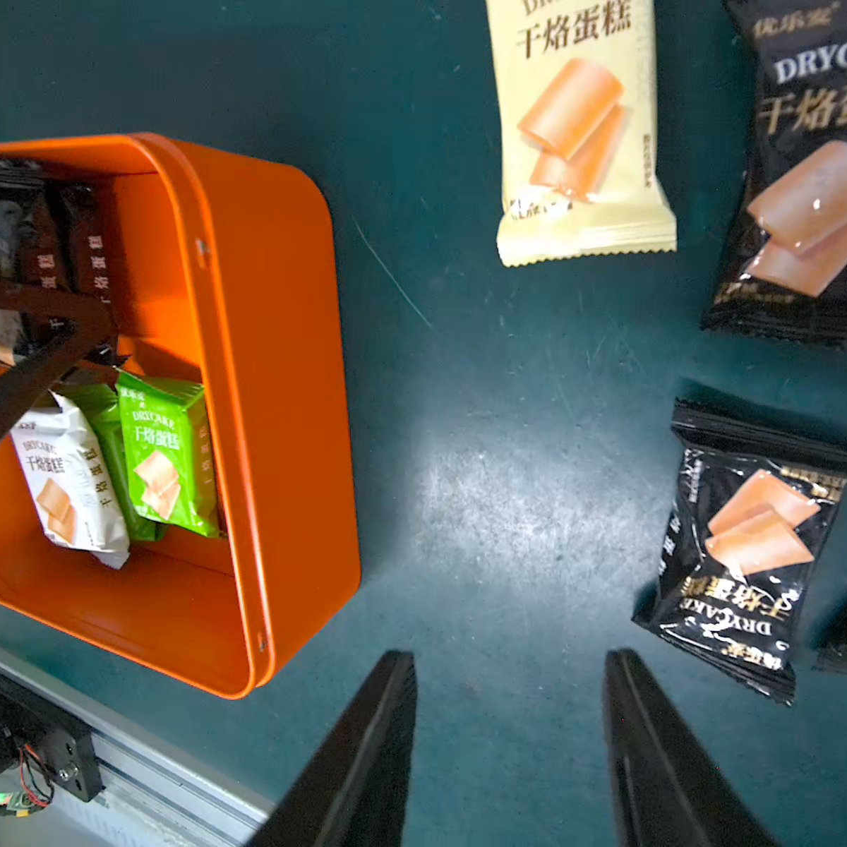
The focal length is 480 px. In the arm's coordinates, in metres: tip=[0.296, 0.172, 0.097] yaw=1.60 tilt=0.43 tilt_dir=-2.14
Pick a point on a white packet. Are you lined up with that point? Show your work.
White packet: at (61, 476)
Where the gripper would land: (592, 508)
Error right in the picture ≈ -0.246 m
Error up in the picture ≈ -0.007 m, ignoring height (the point only appears above the landing spot because of the viewpoint)
Picture right, in the arm's axes = (cos(yaw), sin(yaw)) = (cos(1.60), sin(1.60)) = (-0.029, 1.000)
Picture up, in the arm's axes = (-sin(yaw), cos(yaw)) = (-1.000, -0.029)
Move = error right × picture right + error up × picture up = -0.246 × (-0.029, 1.000) + (-0.007) × (-1.000, -0.029) = (0.014, -0.246) m
Goal = tip + move = (0.296, 0.172) + (0.014, -0.246) = (0.310, -0.074) m
Length of the move = √(0.014² + (-0.246)²) = 0.246 m
Lined up (within 0.02 m)? 0.246 ≥ 0.02, so no
